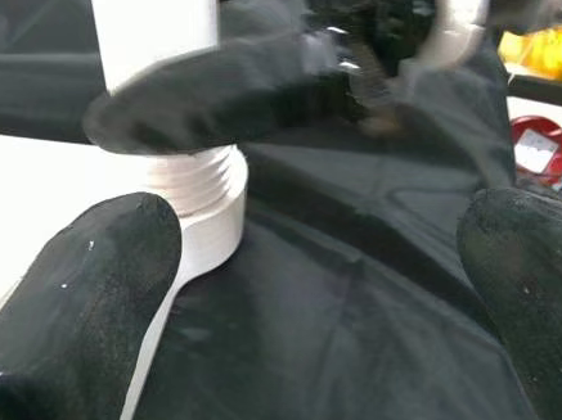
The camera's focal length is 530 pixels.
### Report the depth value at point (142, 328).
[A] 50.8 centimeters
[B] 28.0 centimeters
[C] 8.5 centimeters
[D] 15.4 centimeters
C

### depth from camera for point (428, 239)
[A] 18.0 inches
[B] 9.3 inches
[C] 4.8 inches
B

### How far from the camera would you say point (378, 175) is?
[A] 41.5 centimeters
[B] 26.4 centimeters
B

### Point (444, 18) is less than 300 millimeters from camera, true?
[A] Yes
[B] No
A

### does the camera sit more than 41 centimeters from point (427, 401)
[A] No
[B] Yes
A

